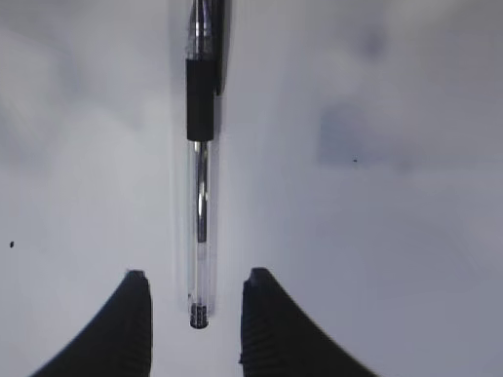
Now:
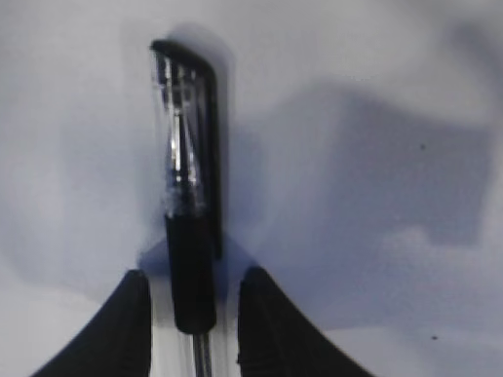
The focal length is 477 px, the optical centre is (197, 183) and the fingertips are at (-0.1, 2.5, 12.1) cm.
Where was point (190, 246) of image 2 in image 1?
[201, 78]
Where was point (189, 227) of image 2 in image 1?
[201, 64]
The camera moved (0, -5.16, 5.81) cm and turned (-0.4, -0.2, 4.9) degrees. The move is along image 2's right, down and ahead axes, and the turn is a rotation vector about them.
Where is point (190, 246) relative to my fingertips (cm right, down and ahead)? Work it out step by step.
Match in image 1: (201, 78)
Lens distortion: small
With the camera's turn undone = (201, 78) rotated by (0.4, 0.2, -4.9) degrees = (194, 74)
Shift in y = 74 - 246 = -172 px
Pixels from centre = 74 - 183 = -109 px
Depth = (focal length * move down - pixels from centre * move ahead) / shift = (477 * (-5.16) - (-109) * 5.81) / (-172) = (-2461.32 - (-633.29)) / (-172) = -1828.03 / (-172) = 10.6 cm
Right of the camera = (x - centre x) * depth / focal length = (190 - 197) * 10.6 / 477 = -0.2 cm
Down from the camera = (y - centre y) * depth / focal length = (246 - 183) * 10.6 / 477 = 1.4 cm
Offset = (right, down, depth) - fingertips = (-0.2, 1.4, 10.6) - (-0.1, 2.5, 12.1) = (-0.1, -1.1, -1.5) cm
Would closing now pinch that exact spot? maybe
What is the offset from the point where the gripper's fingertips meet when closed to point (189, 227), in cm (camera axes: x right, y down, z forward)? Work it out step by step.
Match in image 1: (201, 64)
Lens distortion: small
With the camera's turn undone = (201, 64) rotated by (0.4, 0.2, -4.9) degrees = (192, 60)
Shift in y = 60 - 227 = -167 px
Pixels from centre = 60 - 183 = -123 px
Depth = (focal length * move down - pixels from centre * move ahead) / shift = (477 * (-5.16) - (-123) * 5.81) / (-167) = (-2461.32 - (-714.63)) / (-167) = -1746.69 / (-167) = 10.5 cm
Right of the camera = (x - centre x) * depth / focal length = (189 - 197) * 10.5 / 477 = -0.2 cm
Down from the camera = (y - centre y) * depth / focal length = (227 - 183) * 10.5 / 477 = 1.0 cm
Offset = (right, down, depth) - fingertips = (-0.2, 1.0, 10.5) - (-0.1, 2.5, 12.1) = (-0.1, -1.5, -1.6) cm
Would closing now pinch that exact spot? no
